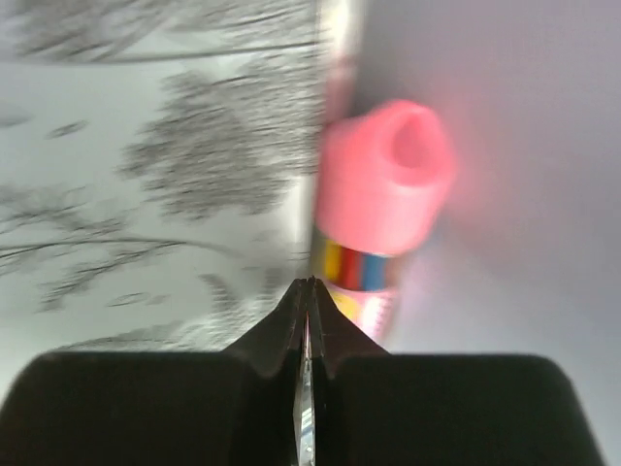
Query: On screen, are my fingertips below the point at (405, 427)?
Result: no
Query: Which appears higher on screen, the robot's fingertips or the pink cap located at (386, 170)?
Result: the pink cap located at (386, 170)
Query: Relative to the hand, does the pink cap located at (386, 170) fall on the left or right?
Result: right
